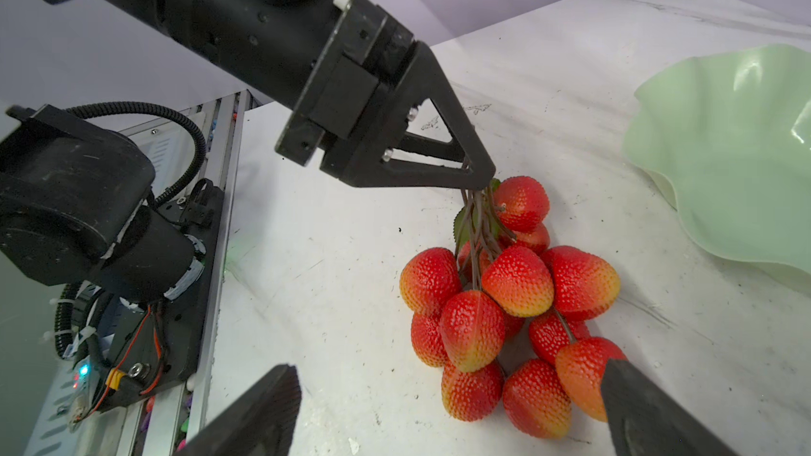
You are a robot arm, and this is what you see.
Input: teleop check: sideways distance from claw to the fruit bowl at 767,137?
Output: right: 28.6 centimetres
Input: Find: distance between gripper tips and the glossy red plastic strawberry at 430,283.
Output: 9.7 centimetres
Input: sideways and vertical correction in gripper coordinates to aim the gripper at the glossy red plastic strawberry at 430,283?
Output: left: 0.7 centimetres and down: 4.3 centimetres
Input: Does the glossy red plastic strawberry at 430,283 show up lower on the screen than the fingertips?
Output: no
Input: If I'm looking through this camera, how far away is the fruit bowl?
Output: 28.5 centimetres
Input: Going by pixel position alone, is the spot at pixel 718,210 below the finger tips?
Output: no
